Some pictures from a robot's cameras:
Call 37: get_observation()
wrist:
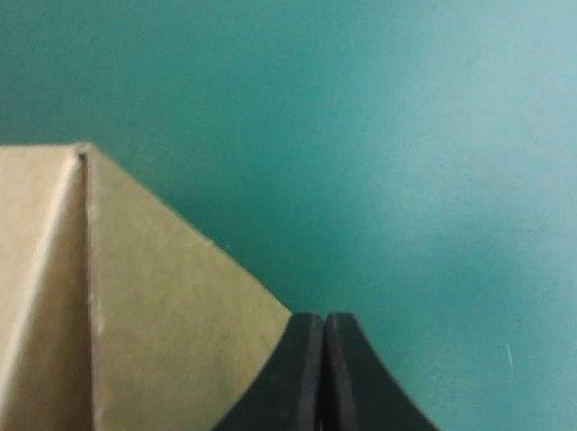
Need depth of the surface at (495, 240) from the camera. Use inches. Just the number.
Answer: 10.0
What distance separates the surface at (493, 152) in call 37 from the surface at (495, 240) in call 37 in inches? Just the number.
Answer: 1.5
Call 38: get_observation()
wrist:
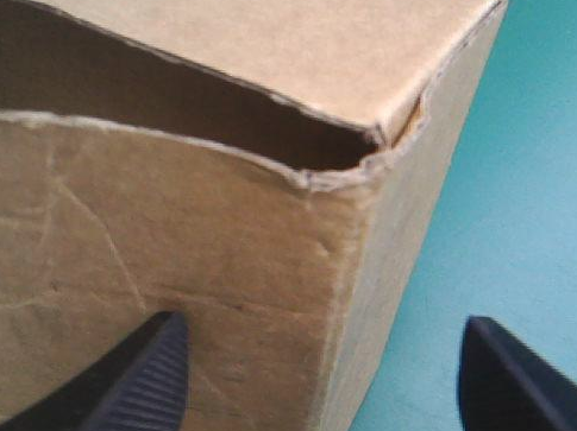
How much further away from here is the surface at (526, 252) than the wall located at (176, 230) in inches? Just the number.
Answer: 7.5
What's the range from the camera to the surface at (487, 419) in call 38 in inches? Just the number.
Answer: 4.1
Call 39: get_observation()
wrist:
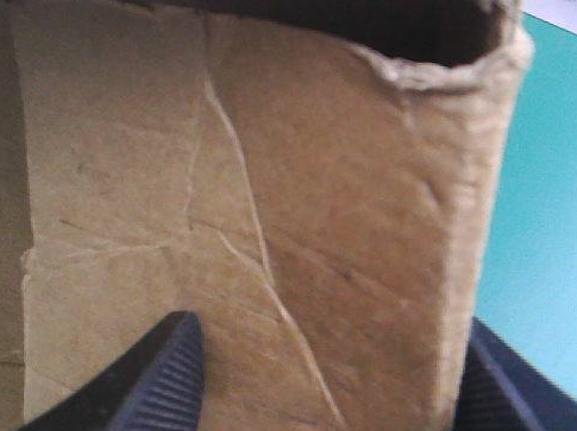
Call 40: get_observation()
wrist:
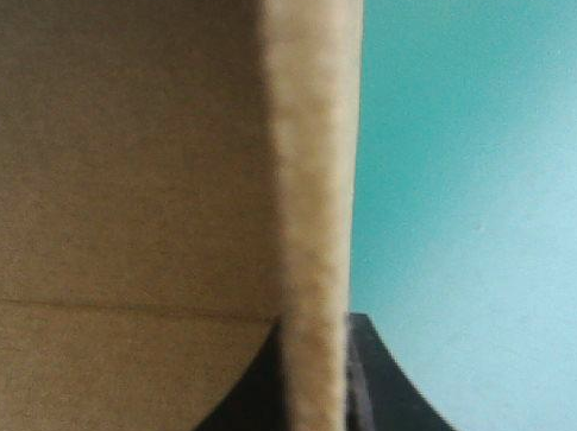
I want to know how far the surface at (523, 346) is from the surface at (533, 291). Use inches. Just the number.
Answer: 0.8
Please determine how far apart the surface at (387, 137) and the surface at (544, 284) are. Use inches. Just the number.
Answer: 3.4
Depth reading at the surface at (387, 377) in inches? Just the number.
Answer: 3.6
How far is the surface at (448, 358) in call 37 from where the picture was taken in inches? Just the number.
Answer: 10.1
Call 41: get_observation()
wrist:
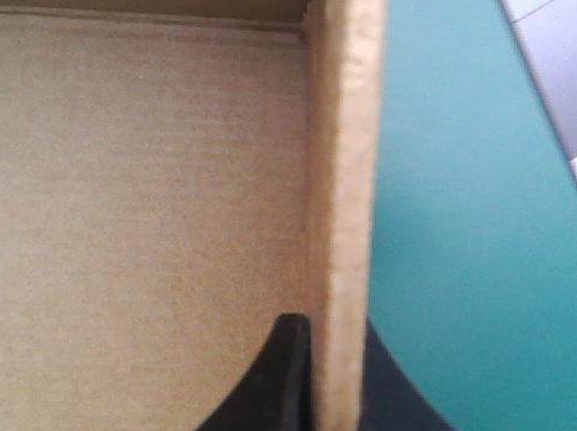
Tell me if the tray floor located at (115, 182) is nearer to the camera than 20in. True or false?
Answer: True.
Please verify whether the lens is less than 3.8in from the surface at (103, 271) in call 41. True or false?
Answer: False.
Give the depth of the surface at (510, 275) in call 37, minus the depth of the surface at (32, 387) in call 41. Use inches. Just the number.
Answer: 2.8
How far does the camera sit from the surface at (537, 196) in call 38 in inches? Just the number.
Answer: 12.4
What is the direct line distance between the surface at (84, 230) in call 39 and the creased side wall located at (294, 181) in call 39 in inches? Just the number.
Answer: 2.0
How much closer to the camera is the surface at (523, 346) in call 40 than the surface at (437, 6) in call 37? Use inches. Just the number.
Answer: 2.6
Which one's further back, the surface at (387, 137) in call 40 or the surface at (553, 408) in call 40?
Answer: surface at (387, 137) in call 40
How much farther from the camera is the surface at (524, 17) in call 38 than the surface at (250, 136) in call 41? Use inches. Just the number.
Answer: 8.2
